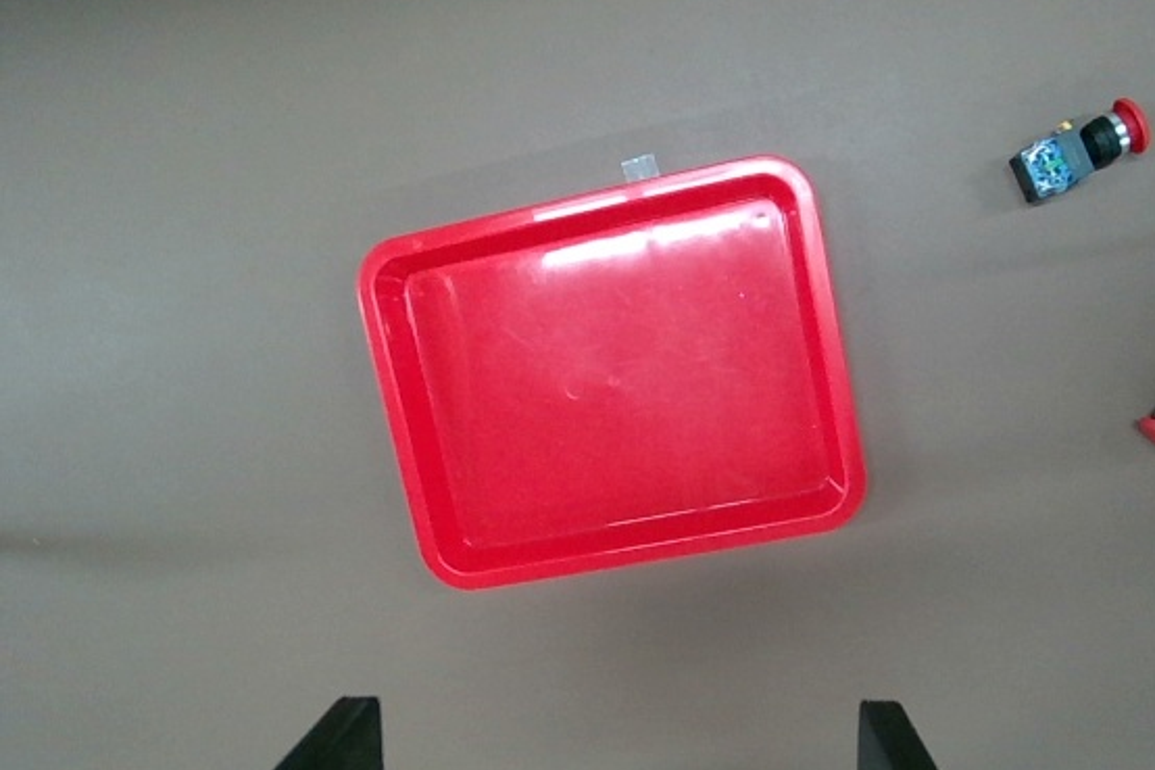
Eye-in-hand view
The red tray located at [613, 372] width?
A: 160 mm
B: 78 mm
C: 678 mm
D: 329 mm
Answer: D: 329 mm
Range to the red tray located at [613, 372]?
A: 596 mm
B: 1045 mm
Answer: A: 596 mm
